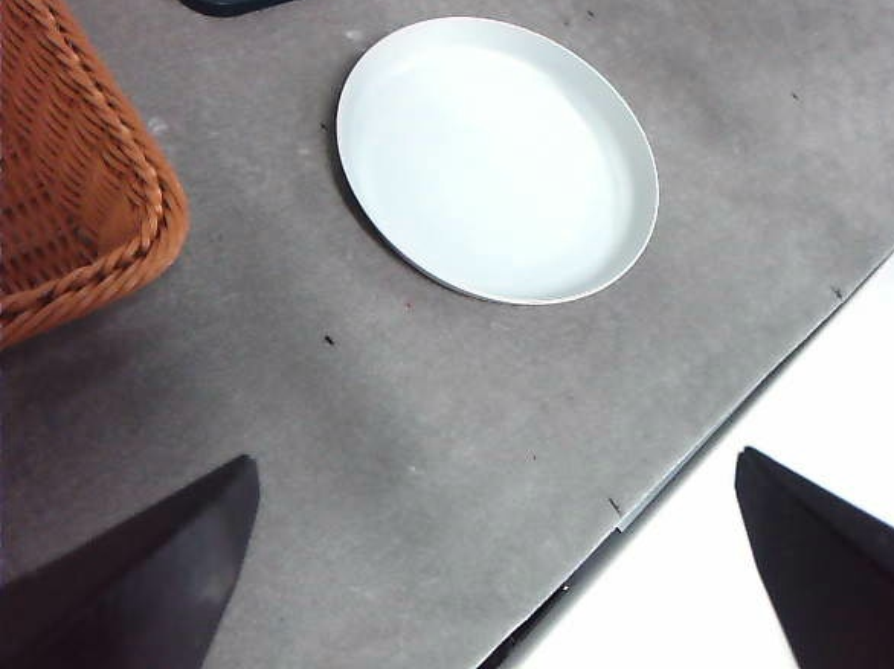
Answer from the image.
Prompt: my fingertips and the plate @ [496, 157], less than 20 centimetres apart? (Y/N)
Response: N

